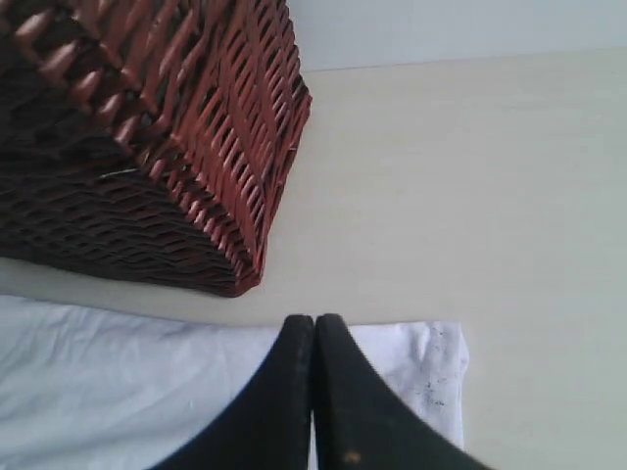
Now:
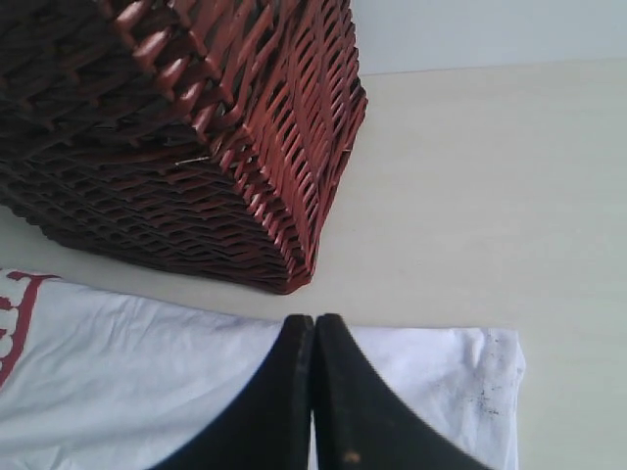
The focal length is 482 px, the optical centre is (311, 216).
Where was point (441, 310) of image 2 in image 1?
[388, 306]
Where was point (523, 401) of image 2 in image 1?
[466, 391]
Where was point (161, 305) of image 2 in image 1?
[106, 313]
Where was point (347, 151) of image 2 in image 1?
[292, 150]
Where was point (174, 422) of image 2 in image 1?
[123, 433]
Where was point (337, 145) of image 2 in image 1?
[282, 144]
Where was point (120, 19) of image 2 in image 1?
[18, 33]
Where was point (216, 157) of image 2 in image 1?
[144, 168]
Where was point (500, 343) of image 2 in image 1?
[444, 335]
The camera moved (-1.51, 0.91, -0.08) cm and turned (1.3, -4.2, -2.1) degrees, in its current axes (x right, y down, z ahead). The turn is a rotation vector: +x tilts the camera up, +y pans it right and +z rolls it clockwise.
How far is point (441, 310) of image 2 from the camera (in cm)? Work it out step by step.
In image 1: (388, 306)
Lens distortion: small
Without the rotation = (388, 306) rotated by (-1.3, 4.2, 2.1) degrees = (422, 322)
Shift in x = 422 - 441 = -19 px
Pixels from centre = 422 - 311 = 111 px
Depth = (focal length · move right - pixels from centre · move ahead) / shift = (482 · (-1.51) - 111 · (-0.08)) / (-19) = (-727.82 - (-8.88)) / (-19) = -718.94 / (-19) = 37.8 cm
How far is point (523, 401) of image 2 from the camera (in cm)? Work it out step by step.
In image 1: (466, 391)
Lens distortion: small
Without the rotation = (466, 391) rotated by (-1.3, 4.2, 2.1) degrees = (501, 415)
Shift in x = 501 - 523 = -22 px
Pixels from centre = 501 - 311 = 190 px
Depth = (focal length · move right - pixels from centre · move ahead) / shift = (482 · (-1.51) - 190 · (-0.08)) / (-22) = (-727.82 - (-15.2)) / (-22) = -712.62 / (-22) = 32.4 cm
